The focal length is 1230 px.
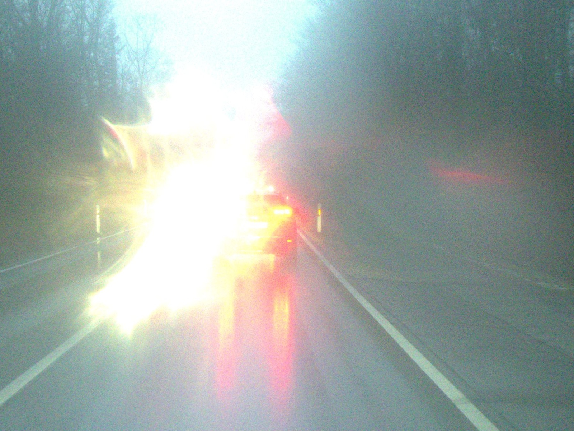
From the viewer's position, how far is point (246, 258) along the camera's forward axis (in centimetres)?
2405

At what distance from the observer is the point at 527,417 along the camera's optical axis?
8.47m

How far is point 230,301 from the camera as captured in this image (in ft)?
78.6

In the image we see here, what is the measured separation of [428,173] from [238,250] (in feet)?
129

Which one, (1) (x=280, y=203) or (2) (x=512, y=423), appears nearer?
(2) (x=512, y=423)

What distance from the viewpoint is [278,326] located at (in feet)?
78.9

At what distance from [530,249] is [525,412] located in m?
34.1

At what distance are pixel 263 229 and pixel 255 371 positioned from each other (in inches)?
107

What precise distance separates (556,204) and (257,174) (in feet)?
57.5

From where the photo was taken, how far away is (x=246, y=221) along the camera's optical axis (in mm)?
23957

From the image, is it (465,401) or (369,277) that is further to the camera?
(369,277)

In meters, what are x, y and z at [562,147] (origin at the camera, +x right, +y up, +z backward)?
(9.76, 2.39, -43.73)

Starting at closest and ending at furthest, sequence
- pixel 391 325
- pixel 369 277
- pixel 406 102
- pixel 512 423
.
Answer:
pixel 512 423 → pixel 391 325 → pixel 369 277 → pixel 406 102

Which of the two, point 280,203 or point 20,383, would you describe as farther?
point 280,203

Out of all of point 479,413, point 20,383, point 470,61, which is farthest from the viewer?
point 470,61

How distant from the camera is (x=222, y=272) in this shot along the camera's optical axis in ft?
78.7

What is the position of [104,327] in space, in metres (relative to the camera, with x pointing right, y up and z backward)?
(-2.07, -1.25, -13.90)

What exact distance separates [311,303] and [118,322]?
32.3ft

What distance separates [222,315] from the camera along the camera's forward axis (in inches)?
939

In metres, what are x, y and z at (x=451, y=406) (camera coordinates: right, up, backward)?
(1.21, -1.40, -9.06)

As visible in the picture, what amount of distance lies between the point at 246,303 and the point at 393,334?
10.3m

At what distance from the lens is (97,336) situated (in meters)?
13.1

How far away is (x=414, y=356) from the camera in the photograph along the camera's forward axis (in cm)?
1219
